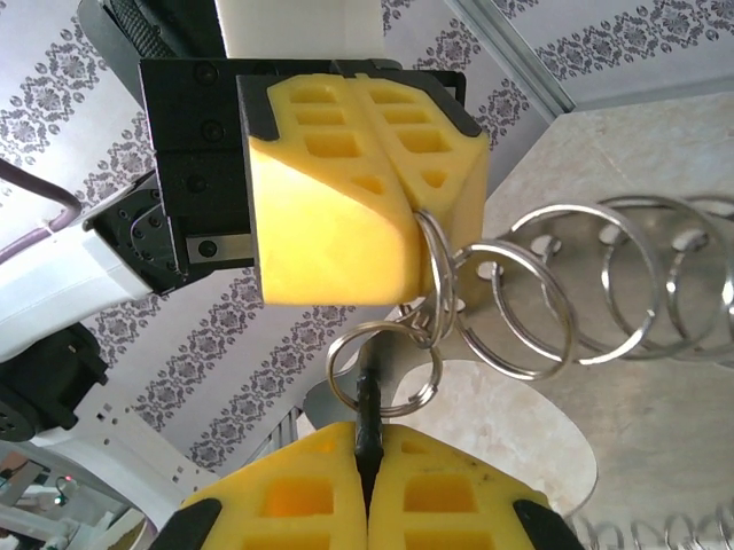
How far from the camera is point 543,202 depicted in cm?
62.8

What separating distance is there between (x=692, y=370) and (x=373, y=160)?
0.35 metres

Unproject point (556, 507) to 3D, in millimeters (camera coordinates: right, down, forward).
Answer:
(144, 173, 340)

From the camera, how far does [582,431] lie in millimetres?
363

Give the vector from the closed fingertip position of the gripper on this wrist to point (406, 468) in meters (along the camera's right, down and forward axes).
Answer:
(0.006, -0.005, -0.020)

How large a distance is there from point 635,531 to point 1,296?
437mm

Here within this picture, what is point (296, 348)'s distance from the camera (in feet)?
2.71

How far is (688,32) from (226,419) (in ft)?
2.92

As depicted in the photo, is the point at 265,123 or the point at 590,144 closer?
the point at 265,123

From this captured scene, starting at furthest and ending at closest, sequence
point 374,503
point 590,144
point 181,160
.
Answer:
point 590,144, point 181,160, point 374,503

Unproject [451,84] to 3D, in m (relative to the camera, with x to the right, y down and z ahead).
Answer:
(0.029, -0.067, 0.154)

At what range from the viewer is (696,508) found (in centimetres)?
27.3

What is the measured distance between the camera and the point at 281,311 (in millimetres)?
802

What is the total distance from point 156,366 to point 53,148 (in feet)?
1.25

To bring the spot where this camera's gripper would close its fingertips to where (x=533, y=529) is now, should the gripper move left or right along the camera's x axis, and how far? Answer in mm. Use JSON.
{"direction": "right", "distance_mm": 21}

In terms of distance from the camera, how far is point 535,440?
393 millimetres

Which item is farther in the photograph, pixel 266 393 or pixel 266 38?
pixel 266 393

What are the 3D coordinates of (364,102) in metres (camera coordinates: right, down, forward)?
(-0.001, -0.041, 0.104)

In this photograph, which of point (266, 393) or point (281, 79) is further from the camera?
point (266, 393)

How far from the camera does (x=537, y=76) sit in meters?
0.76

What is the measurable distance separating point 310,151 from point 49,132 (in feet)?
2.47

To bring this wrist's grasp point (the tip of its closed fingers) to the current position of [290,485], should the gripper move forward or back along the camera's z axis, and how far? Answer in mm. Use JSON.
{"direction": "back", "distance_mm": 22}

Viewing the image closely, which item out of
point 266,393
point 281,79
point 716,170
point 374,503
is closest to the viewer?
point 374,503

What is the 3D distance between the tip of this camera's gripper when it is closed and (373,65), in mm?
100

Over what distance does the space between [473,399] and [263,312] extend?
17.09 inches

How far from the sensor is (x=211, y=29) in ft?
0.59

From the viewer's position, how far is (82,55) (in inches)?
25.18
